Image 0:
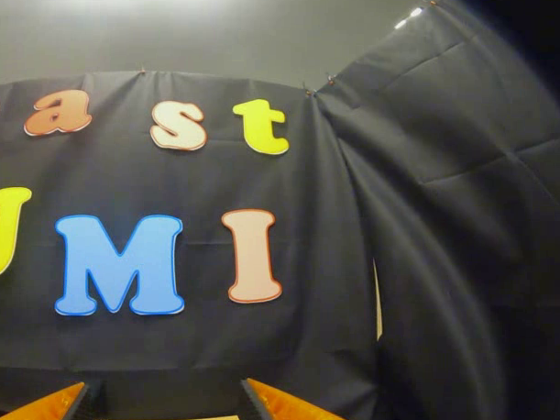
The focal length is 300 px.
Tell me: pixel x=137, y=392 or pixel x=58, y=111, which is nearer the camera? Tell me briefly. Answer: Pixel x=137, y=392.
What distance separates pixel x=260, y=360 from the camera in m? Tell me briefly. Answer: The depth is 0.721 m.
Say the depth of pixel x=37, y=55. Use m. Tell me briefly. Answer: Pixel x=37, y=55 sits about 1.475 m away.
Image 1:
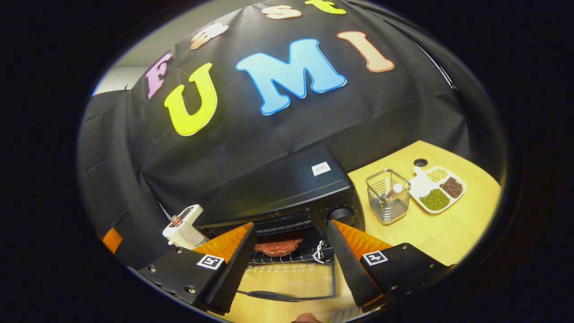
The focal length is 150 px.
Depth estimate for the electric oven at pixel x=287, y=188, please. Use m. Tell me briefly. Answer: About 0.231 m.
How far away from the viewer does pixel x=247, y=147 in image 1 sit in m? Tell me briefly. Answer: Roughly 0.516 m.
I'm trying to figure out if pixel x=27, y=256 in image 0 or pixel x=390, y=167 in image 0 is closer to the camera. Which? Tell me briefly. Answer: Looks like pixel x=27, y=256 in image 0.
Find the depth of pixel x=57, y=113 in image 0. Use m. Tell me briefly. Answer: Pixel x=57, y=113 in image 0 sits about 0.742 m away.
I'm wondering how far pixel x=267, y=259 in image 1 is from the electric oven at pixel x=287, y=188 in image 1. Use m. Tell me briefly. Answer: Estimated: 0.187 m.
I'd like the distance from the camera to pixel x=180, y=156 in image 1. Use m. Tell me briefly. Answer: 0.547 m, roughly.
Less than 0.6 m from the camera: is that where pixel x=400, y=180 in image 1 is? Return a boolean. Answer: True
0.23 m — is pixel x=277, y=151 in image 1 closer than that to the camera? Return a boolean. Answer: False
